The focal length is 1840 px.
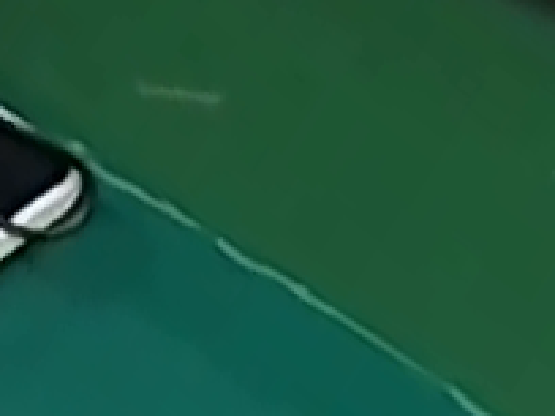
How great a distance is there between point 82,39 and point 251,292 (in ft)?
0.84

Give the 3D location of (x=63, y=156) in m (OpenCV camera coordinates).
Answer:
(-0.070, -0.017, 0.601)

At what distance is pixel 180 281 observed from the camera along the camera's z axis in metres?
0.57

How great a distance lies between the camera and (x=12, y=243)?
1.887ft

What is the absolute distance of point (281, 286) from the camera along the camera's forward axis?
1.891 feet

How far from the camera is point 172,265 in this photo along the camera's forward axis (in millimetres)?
576

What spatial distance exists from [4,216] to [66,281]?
0.101 ft

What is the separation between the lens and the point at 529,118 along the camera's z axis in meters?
0.65

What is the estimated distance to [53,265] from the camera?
0.57 m

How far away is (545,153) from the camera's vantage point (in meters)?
0.64

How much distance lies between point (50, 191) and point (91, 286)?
38mm

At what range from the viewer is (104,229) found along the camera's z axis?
58.2 cm

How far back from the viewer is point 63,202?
0.58 metres

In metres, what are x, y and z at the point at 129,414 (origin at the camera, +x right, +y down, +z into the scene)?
(-0.043, 0.060, 0.533)

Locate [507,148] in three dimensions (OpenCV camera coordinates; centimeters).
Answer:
(8.0, -2.1, 64.1)
